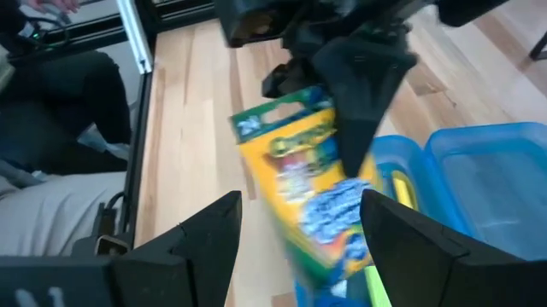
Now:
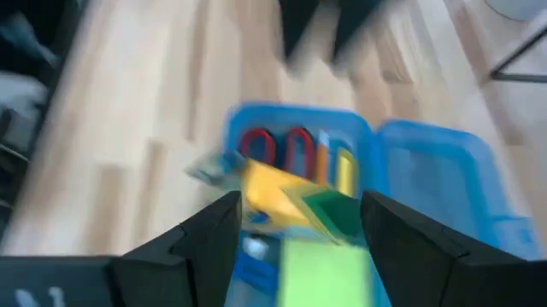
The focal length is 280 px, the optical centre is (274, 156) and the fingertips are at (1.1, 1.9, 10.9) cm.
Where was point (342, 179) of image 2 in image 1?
[401, 199]
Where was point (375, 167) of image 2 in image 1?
[434, 181]
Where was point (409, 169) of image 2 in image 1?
[472, 173]
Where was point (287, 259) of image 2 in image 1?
[373, 291]
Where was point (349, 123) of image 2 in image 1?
[396, 146]
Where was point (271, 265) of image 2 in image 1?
[360, 301]
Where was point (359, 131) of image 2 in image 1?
[409, 151]
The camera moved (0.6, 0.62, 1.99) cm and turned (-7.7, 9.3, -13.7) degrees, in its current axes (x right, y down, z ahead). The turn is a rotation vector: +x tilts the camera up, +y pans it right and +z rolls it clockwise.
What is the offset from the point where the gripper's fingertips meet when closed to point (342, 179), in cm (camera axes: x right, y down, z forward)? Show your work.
In image 1: (401, 199)
Lens distortion: small
With the camera's turn undone = (401, 199) rotated by (7.7, -9.3, 13.7) degrees = (340, 182)
Shift in y = 182 - 179 = 3 px, too small to triangulate
Depth by eye ≈ 27.4 cm
Right of the camera = (x - centre x) · depth / focal length = (342 - 274) · 27.4 / 280 = 6.7 cm
Down from the camera = (y - centre y) · depth / focal length = (179 - 156) · 27.4 / 280 = 2.3 cm
From the fingertips = (right, down, depth) - fingertips = (6.7, 2.3, 27.4) - (1.1, 1.9, 10.9) = (5.6, 0.4, 16.5) cm
Between the fingers? no
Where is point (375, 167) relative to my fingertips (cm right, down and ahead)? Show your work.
In image 1: (434, 181)
Lens distortion: small
With the camera's turn undone = (434, 181) rotated by (7.7, -9.3, 13.7) degrees = (372, 172)
Shift in y = 172 - 167 = 5 px, too small to triangulate
Depth by eye ≈ 26.3 cm
Right of the camera = (x - centre x) · depth / focal length = (375 - 274) · 26.3 / 280 = 9.5 cm
Down from the camera = (y - centre y) · depth / focal length = (167 - 156) · 26.3 / 280 = 1.0 cm
From the fingertips = (right, down, depth) - fingertips = (9.5, 1.0, 26.3) - (1.1, 1.9, 10.9) = (8.4, -0.9, 15.4) cm
Between the fingers? no
